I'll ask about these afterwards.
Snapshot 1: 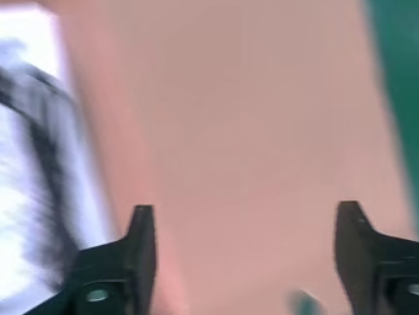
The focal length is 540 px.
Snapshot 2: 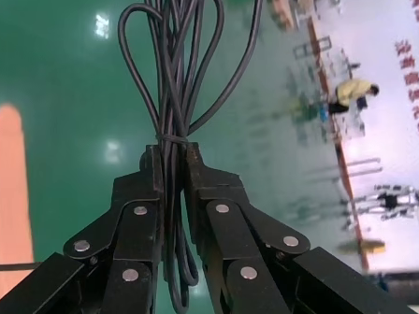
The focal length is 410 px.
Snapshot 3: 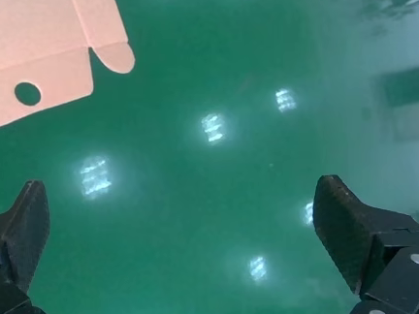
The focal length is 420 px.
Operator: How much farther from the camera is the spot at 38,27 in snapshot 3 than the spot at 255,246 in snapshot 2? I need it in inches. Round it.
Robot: 11 inches
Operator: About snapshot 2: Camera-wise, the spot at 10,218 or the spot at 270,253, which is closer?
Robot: the spot at 270,253
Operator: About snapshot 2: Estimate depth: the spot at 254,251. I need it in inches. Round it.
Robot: 4 inches
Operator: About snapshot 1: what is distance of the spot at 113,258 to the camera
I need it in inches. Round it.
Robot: 5 inches
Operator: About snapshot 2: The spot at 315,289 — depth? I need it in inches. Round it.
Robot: 4 inches
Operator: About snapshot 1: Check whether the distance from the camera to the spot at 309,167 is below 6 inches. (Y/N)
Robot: N
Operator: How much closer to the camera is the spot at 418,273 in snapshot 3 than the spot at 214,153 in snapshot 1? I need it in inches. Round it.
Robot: 9 inches
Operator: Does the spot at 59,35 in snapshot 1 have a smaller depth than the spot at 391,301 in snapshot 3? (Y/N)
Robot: N
